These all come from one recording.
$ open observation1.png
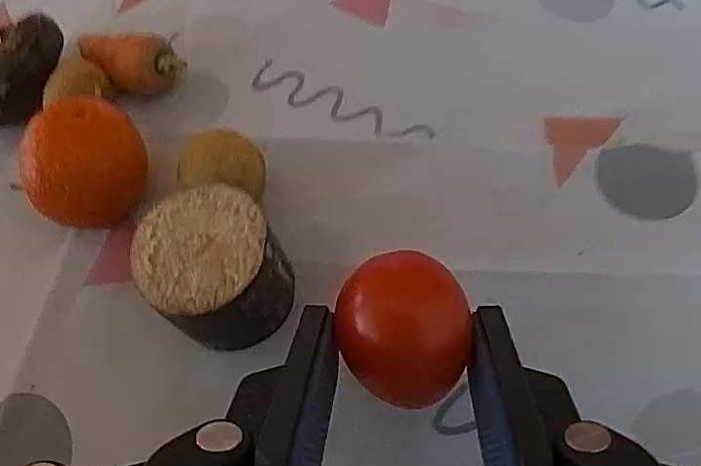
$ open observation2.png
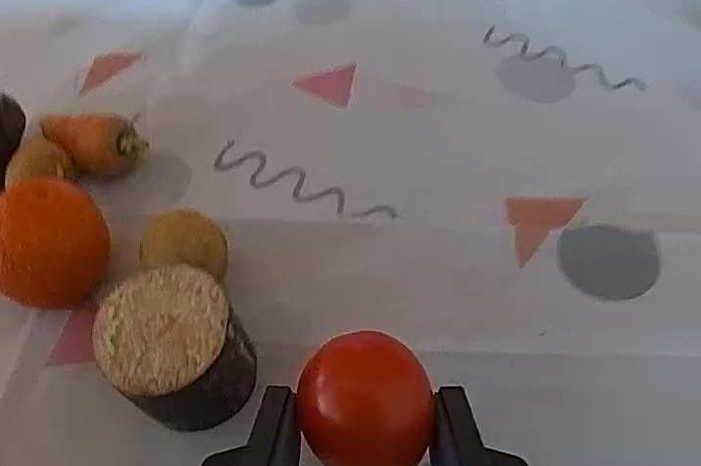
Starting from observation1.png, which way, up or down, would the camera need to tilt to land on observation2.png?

Up.

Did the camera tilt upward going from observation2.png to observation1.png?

No.

